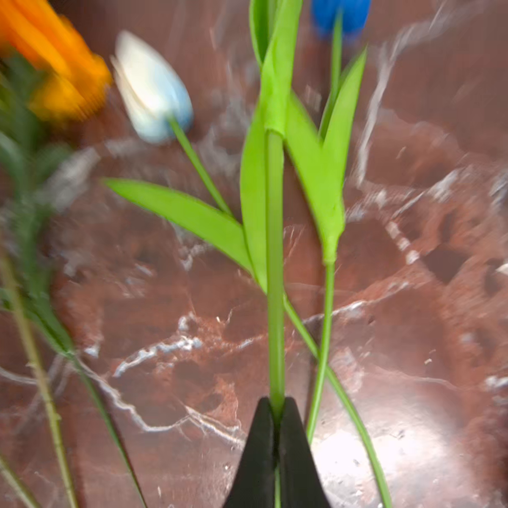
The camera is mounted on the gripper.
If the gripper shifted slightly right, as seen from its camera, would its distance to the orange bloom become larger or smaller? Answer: larger
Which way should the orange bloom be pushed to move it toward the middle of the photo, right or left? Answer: right
